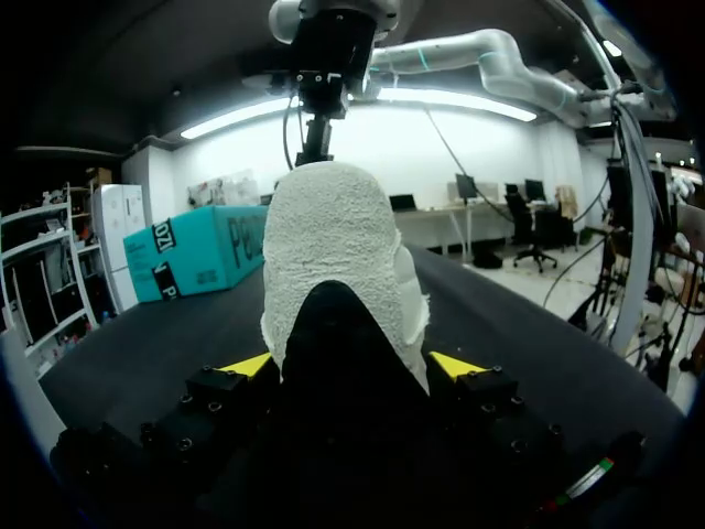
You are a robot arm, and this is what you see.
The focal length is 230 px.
- Camera distance of pixel (502, 227)? Tell me briefly.
- Close to 3.48 metres.
- If I'm looking through this camera, how far away is pixel (435, 90)? Tell me briefly.
- About 2.37 metres.
- Pixel (274, 101) — depth? Answer in a sentence.
- It's roughly 2.29 metres from the lens.
- Measure the straight-line distance from pixel (461, 314) to pixel (217, 173). Tell me briefly.
- Estimated: 3.72 metres.
- Am I right that pixel (461, 314) is closer to the camera than pixel (217, 173), or not?
- Yes
- What depth does the camera see pixel (532, 194) at? Tell me briefly.
- Roughly 3.14 metres.
- What's the distance to pixel (477, 379) from the camera position? Answer in a sentence.
- It's roughly 0.07 metres from the lens.
- Straight-line distance, pixel (435, 90) to pixel (477, 379)? Answer in a sentence.
- That's roughly 3.60 metres.
